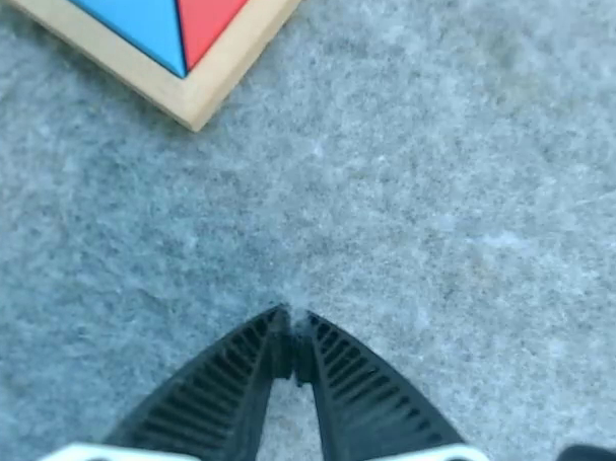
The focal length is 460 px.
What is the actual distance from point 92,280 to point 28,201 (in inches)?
1.22

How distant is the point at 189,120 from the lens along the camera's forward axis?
0.433ft

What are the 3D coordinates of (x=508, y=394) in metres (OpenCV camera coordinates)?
(0.059, 0.048, 0.133)

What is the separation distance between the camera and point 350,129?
14.3 centimetres

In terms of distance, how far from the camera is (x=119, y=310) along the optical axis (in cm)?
13.5

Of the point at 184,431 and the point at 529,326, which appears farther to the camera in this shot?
the point at 529,326

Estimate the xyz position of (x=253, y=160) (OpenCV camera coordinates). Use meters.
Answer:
(-0.017, -0.022, 0.142)

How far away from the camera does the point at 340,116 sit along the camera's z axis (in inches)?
5.64

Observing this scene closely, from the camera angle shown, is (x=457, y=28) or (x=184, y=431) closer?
(x=184, y=431)

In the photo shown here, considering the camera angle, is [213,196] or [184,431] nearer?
[184,431]

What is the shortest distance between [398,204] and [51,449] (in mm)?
121

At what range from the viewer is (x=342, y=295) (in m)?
0.136

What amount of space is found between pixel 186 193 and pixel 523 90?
111mm

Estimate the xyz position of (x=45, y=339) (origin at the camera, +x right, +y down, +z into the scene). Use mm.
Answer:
(-75, 31, 133)

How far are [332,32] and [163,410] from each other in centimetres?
12.0

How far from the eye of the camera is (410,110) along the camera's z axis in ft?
0.471

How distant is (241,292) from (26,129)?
0.082 m

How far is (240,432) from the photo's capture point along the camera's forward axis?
85 mm

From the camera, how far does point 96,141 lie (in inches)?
5.60

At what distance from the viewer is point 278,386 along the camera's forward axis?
12.9 cm

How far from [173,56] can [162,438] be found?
0.100 metres
